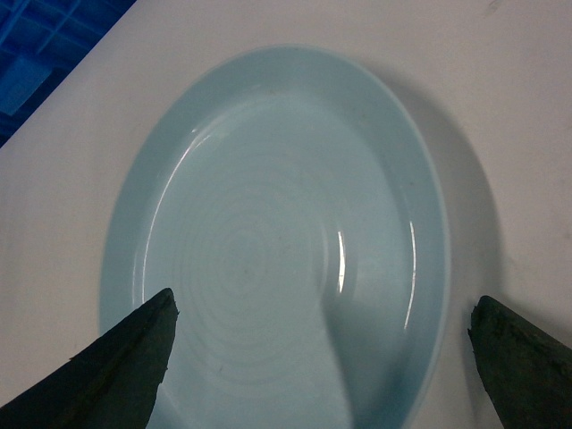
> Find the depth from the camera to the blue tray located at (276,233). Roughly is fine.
Approximately 153 mm.
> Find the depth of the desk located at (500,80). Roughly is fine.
Approximately 114 mm.
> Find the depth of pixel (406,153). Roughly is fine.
Approximately 120 mm.
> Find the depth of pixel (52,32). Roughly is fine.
Approximately 324 mm.
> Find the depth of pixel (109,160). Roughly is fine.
Approximately 264 mm.
